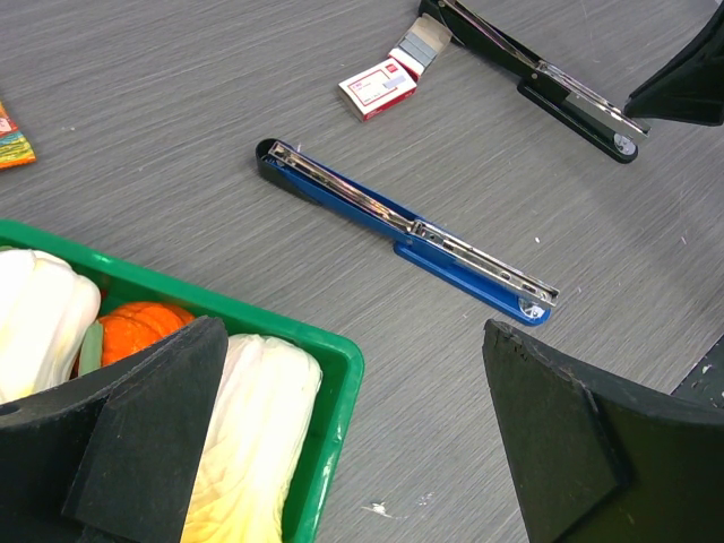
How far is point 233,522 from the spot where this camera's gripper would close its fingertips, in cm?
14.5

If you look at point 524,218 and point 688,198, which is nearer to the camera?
point 524,218

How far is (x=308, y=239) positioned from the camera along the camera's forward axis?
1.210 feet

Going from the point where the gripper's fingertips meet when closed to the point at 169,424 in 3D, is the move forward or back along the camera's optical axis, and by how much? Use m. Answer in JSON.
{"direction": "back", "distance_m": 0.044}

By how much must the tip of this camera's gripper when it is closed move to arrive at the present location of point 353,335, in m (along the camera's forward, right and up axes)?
(0.205, -0.004, -0.031)

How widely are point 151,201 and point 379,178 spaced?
0.630ft

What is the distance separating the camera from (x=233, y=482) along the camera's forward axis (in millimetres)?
231

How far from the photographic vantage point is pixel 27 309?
8.22 inches

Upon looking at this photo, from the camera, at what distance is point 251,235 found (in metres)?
0.358

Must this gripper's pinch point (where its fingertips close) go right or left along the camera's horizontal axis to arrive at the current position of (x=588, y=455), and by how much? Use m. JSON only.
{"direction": "right", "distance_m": 0.046}

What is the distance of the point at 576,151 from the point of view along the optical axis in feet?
1.559

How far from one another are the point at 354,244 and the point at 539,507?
28.9cm

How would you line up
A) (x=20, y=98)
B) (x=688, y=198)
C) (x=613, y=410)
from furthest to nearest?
(x=688, y=198) > (x=20, y=98) > (x=613, y=410)

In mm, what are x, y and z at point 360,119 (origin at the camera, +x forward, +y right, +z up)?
(415, -3, 144)

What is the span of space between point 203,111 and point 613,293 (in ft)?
1.371

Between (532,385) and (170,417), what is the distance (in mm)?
88

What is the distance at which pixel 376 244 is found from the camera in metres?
0.383

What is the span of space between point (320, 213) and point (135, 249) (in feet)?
0.481

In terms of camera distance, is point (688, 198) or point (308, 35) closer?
point (308, 35)

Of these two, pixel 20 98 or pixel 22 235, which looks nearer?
pixel 22 235

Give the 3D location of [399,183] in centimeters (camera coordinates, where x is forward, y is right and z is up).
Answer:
(40.7, 3.4, 8.2)

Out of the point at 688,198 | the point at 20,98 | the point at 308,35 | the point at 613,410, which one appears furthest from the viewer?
the point at 688,198

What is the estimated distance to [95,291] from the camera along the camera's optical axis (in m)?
0.241

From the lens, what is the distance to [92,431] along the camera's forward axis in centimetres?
7.5

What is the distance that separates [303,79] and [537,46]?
286 mm

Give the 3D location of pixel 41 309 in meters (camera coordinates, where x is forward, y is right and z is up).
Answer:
(0.212, -0.156, -0.017)

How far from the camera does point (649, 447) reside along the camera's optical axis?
0.065 m
